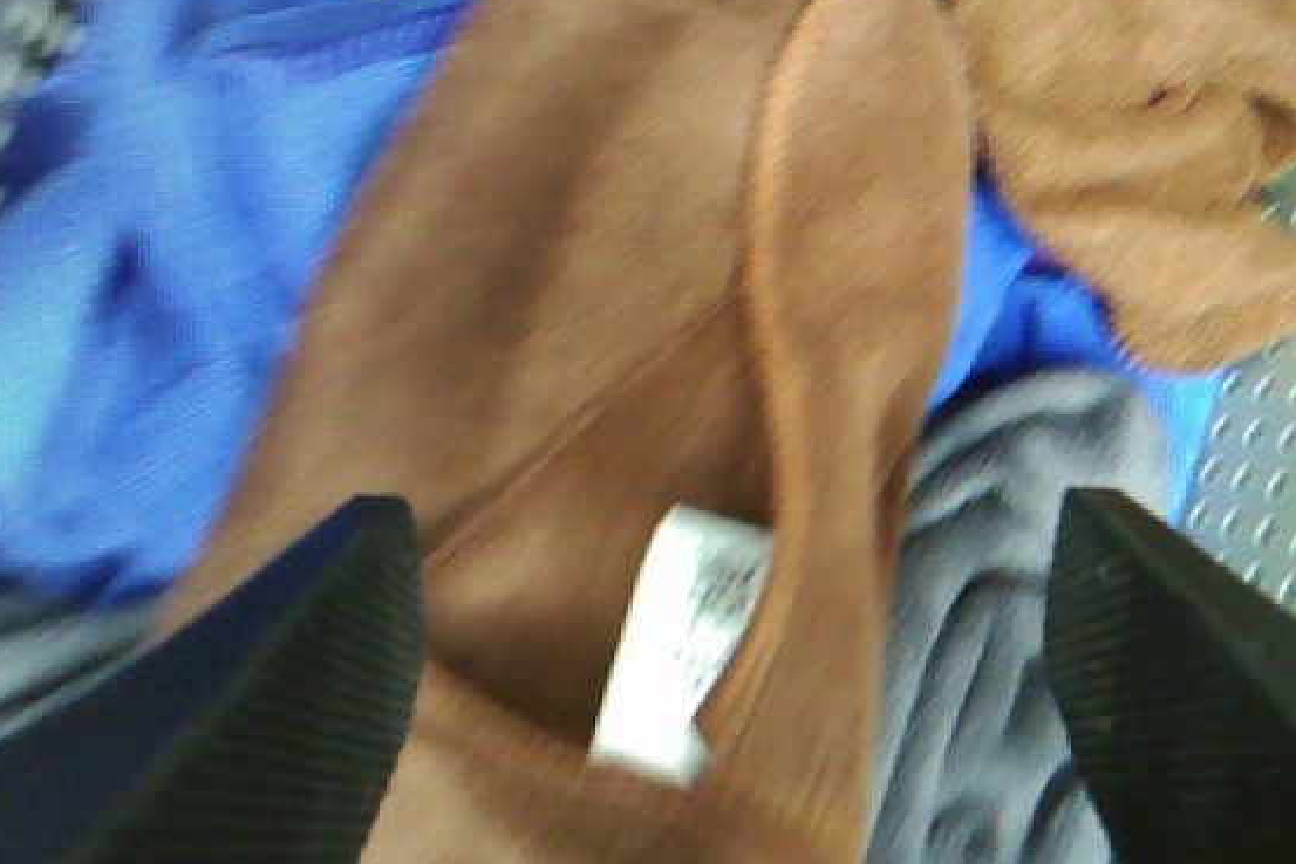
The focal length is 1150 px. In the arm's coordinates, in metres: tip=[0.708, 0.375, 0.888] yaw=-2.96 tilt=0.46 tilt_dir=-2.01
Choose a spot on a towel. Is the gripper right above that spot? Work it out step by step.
Towel: pixel (983, 804)
Where the gripper would land: (618, 482)
Gap right in the picture ≈ 0.069 m
Gap up in the picture ≈ -0.061 m
Picture right, in the arm's axes = (cos(yaw), sin(yaw)) = (cos(-2.96), sin(-2.96)) = (-0.984, -0.181)
Picture up, in the arm's axes = (-sin(yaw), cos(yaw)) = (0.181, -0.984)
Move = gap right × picture right + gap up × picture up = 0.069 × (-0.984, -0.181) + (-0.061) × (0.181, -0.984) = (-0.079, 0.048) m
Goal = tip + move = (0.708, 0.375) + (-0.079, 0.048) = (0.629, 0.423) m
Length of the move = √((-0.079)² + 0.048²) = 0.092 m
Lined up (within 0.02 m)? 0.092 ≥ 0.02, so no
